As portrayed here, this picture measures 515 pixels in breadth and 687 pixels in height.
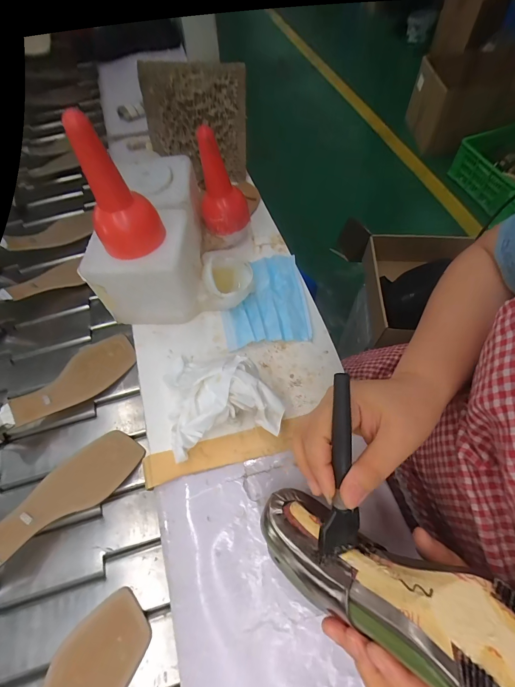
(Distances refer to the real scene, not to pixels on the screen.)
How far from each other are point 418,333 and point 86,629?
45.8 centimetres

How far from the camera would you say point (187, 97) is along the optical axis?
49.4 cm

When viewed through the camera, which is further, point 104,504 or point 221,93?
point 221,93

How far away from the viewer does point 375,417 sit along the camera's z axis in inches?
9.32

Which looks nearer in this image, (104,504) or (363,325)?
(104,504)

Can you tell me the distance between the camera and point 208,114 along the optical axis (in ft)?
1.655

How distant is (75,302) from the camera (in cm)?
56.2

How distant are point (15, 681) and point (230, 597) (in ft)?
0.771

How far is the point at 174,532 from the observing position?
1.085ft

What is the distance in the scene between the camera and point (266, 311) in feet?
1.435

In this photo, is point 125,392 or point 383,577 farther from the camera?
point 125,392

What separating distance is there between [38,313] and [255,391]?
1.508 ft

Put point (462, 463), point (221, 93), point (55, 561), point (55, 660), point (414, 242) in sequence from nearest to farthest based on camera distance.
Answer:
point (462, 463) < point (55, 660) < point (55, 561) < point (221, 93) < point (414, 242)

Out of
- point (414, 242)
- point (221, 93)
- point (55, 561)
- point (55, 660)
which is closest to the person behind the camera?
point (55, 660)

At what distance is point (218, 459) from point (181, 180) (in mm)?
362

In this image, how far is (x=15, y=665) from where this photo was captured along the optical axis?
0.322 m

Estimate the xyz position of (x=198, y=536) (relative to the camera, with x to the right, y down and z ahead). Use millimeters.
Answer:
(-61, 199, 325)

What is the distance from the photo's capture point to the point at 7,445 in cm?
43.6

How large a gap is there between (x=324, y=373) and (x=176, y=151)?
1.527 feet

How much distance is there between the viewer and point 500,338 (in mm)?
231

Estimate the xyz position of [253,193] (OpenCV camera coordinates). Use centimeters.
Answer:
(-0.6, -26.1, 54.7)

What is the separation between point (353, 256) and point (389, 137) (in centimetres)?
68.5

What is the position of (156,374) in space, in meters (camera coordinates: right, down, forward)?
(-0.132, 0.041, 0.411)
